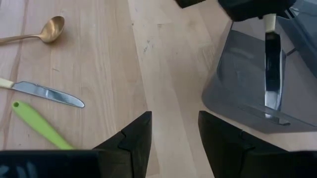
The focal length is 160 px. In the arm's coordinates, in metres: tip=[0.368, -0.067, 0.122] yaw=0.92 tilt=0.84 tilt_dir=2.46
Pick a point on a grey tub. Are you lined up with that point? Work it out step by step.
Grey tub: at (248, 84)
Going straight down, the gripper lands at: (163, 144)
Offset right in the image ≈ 0.135 m
Offset up in the image ≈ 0.093 m
Image right, in the arm's axes = (cos(yaw), sin(yaw)) = (cos(0.92), sin(0.92)) = (0.606, 0.796)
Image up, in the arm's axes = (-sin(yaw), cos(yaw)) = (-0.796, 0.606)
Move = offset right × image right + offset up × image up = 0.135 × (0.606, 0.796) + 0.093 × (-0.796, 0.606) = (0.008, 0.164) m
Goal = tip + move = (0.368, -0.067) + (0.008, 0.164) = (0.376, 0.097) m
Length of the move = √(0.008² + 0.164²) = 0.164 m
Lined up (within 0.02 m)? 0.164 ≥ 0.02, so no
